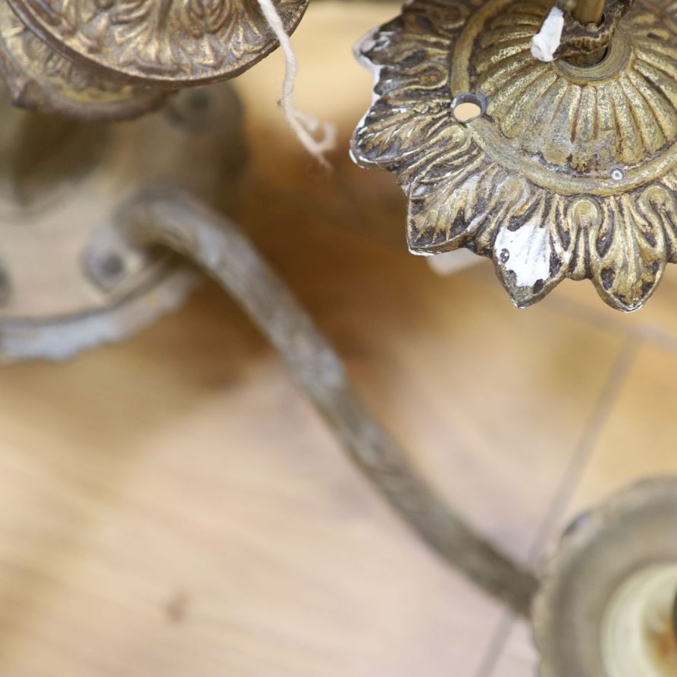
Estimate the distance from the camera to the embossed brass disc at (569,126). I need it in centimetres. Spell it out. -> Forty centimetres
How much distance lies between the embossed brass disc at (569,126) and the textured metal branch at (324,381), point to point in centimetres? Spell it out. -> Fifteen centimetres
